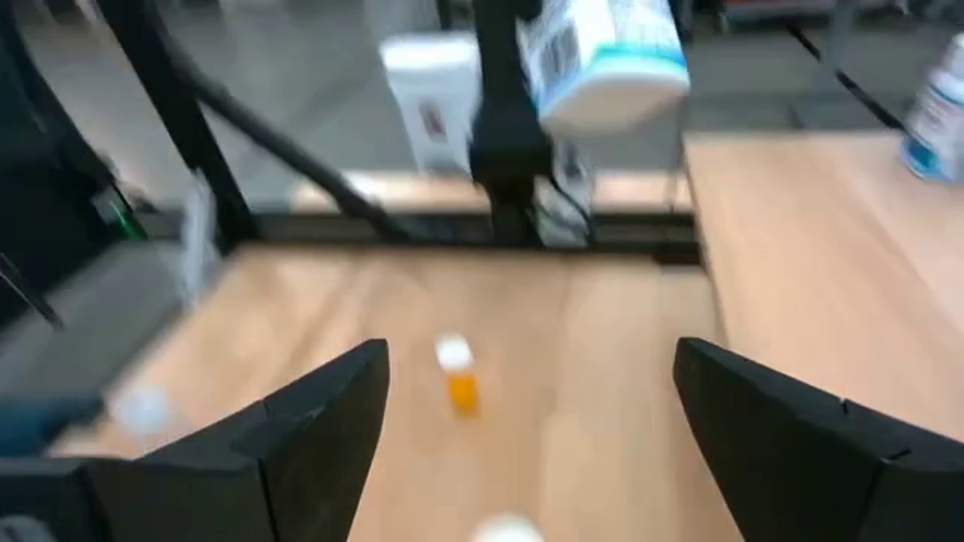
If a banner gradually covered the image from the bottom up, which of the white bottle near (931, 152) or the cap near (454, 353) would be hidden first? the cap
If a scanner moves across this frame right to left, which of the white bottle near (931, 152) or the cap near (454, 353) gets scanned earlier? the white bottle
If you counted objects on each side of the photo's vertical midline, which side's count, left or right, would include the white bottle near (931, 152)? right
